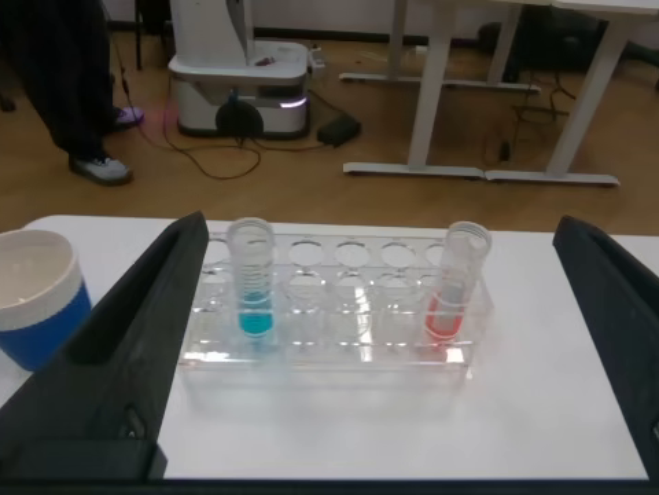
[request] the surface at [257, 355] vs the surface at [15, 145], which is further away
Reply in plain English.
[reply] My answer is the surface at [15, 145].
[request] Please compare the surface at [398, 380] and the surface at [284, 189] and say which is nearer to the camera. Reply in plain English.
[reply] The surface at [398, 380].
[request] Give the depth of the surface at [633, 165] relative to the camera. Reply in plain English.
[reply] Roughly 1.99 meters.
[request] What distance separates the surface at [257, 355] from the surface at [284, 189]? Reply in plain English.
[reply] It comes to 1.41 meters.
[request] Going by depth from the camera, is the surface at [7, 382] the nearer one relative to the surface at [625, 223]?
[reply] Yep
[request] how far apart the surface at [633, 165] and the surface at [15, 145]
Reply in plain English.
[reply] Approximately 2.73 meters.
